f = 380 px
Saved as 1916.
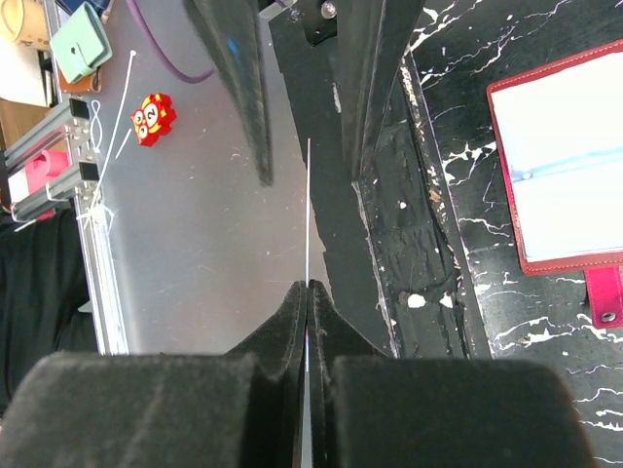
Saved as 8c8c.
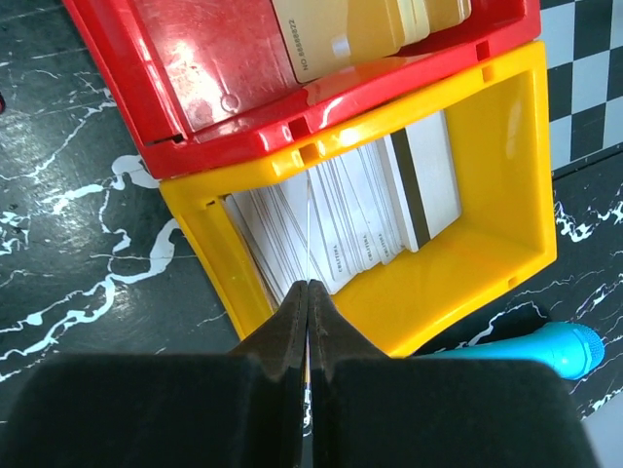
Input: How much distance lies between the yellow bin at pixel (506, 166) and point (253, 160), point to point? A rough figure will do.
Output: 14 centimeters
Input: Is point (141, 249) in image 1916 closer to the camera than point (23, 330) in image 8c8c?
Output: No
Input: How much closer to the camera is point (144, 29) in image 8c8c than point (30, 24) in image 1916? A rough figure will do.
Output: 174 centimeters
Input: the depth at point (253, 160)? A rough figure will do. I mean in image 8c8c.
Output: 14 centimeters
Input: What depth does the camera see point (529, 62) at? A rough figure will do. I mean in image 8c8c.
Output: 17 centimeters
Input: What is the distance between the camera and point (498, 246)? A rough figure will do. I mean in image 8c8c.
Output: 23 centimeters
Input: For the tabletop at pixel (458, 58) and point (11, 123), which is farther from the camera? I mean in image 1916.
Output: Point (11, 123)
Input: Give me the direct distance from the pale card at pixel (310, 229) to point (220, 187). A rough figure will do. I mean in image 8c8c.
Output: 8 centimeters
